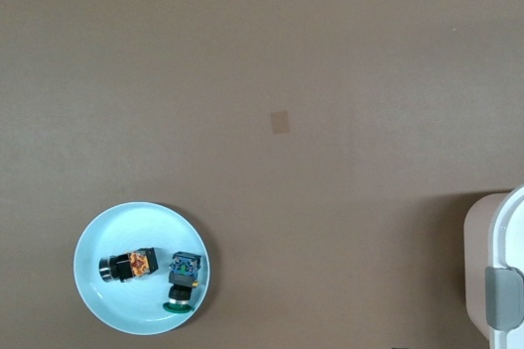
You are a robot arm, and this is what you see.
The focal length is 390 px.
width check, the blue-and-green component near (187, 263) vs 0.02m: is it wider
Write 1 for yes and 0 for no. 1
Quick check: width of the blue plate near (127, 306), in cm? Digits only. 18.5
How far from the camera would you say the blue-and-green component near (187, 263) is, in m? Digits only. 0.509
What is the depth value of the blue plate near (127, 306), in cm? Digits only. 54.3
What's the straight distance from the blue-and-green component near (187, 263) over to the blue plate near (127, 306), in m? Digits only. 0.121
